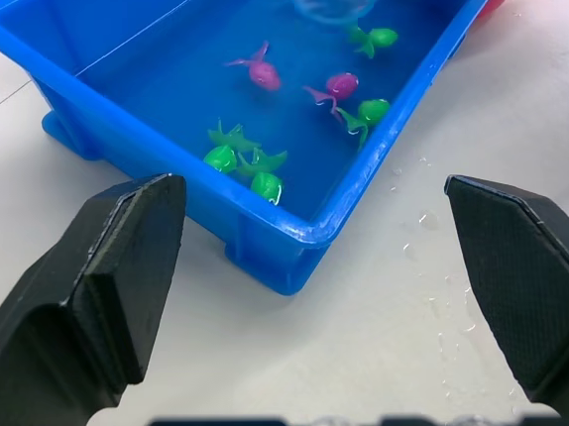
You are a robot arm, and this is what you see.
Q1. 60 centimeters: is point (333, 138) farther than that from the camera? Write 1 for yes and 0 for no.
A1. 0

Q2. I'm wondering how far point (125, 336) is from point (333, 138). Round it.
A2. They're about 20 centimeters apart.

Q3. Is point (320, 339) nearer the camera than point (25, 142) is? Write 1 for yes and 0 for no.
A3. 1

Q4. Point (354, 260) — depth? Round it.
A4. It's roughly 22 centimeters from the lens.

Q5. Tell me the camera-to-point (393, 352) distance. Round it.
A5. 20 centimeters.

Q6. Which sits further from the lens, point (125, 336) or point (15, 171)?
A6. Point (15, 171) is further.

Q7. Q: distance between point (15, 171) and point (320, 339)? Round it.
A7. That's roughly 20 centimeters.

